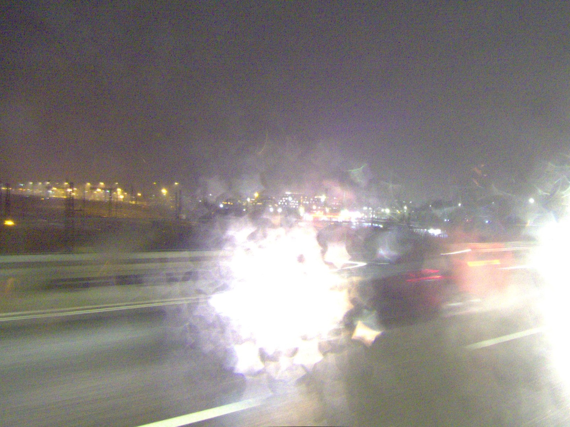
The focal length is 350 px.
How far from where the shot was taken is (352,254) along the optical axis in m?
4.99

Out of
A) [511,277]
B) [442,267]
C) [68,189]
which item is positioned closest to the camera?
[442,267]

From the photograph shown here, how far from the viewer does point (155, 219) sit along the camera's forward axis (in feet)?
30.4

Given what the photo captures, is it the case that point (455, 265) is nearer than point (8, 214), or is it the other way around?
point (455, 265)

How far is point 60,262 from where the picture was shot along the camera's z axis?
5.98 m

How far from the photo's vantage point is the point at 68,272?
6355 millimetres

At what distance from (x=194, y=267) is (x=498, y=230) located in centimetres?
1547

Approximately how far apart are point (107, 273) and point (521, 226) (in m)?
20.0

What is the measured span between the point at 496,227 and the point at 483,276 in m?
13.4

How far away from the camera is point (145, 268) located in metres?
6.68

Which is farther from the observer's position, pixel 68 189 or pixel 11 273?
pixel 68 189

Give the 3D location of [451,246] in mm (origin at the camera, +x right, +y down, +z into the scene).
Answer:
(2836, 544, 5800)

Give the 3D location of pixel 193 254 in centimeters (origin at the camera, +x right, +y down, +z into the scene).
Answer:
(-176, 76, 690)

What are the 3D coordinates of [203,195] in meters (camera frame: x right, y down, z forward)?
(-6.21, -1.30, 27.33)

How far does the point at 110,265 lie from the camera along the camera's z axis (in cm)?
623

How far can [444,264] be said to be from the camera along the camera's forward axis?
16.7ft

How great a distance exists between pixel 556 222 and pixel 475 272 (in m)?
21.3

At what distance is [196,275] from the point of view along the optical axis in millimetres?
7445

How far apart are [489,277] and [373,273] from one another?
255cm

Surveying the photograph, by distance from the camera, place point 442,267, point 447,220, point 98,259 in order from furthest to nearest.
point 447,220 → point 98,259 → point 442,267

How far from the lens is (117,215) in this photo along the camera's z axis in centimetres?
898

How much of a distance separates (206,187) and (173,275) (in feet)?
67.9

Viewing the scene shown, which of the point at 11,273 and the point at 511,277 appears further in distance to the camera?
the point at 511,277
